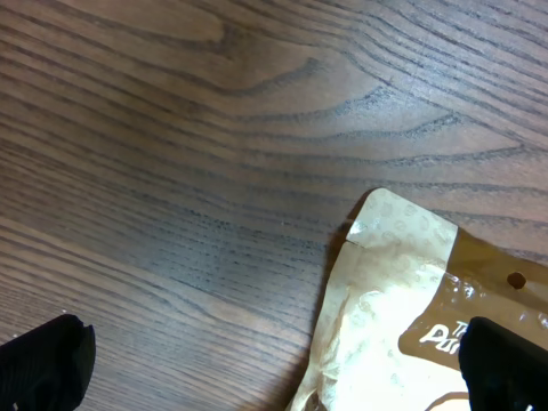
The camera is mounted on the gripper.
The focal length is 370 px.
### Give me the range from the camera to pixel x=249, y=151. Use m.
0.162 meters

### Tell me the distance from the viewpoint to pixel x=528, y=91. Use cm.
14.9 centimeters

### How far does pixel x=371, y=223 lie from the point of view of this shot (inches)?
6.4 inches

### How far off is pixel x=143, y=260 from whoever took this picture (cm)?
18.3 centimeters

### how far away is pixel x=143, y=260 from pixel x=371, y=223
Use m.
0.112 meters

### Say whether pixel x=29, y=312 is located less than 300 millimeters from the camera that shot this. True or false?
true

